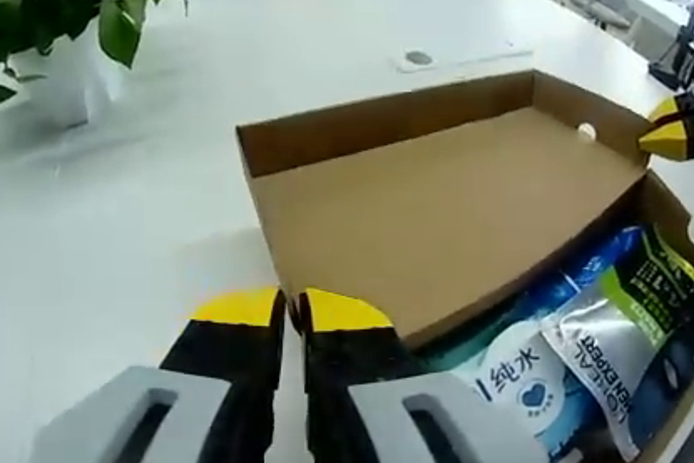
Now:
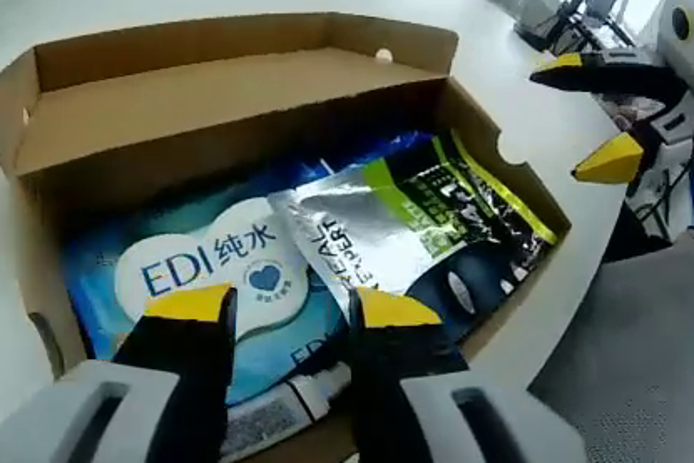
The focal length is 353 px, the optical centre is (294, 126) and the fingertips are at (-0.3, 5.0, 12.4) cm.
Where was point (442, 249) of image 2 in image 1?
[659, 341]
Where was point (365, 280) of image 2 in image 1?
[611, 381]
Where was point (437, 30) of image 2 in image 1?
[633, 115]
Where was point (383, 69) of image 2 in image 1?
[591, 151]
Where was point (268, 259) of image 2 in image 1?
[535, 379]
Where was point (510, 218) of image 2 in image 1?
out of view
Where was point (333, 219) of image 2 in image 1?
[587, 334]
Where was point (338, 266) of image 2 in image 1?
[593, 374]
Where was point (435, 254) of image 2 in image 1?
[655, 346]
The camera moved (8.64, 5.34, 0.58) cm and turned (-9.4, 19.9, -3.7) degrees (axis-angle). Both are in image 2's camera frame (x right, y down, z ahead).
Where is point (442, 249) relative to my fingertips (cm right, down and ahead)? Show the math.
In image 1: (659, 341)
Lens distortion: too large to triangulate
Depth by eye ~ 17.3 cm
Right of the camera ~ 8.1 cm
Down from the camera ~ 6.7 cm
From the fingertips = (right, down, depth) - fingertips = (8.1, 6.7, 17.3) - (-0.3, 5.0, 12.4) = (8.4, 1.7, 4.9) cm
Between the fingers? no
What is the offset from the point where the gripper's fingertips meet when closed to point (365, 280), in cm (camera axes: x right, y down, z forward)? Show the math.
In image 1: (611, 381)
Lens distortion: too large to triangulate
Depth by eye ~ 15.6 cm
Right of the camera ~ 3.4 cm
Down from the camera ~ 7.4 cm
From the fingertips = (right, down, depth) - fingertips = (3.4, 7.4, 15.6) - (-0.3, 5.0, 12.4) = (3.7, 2.4, 3.2) cm
Between the fingers? no
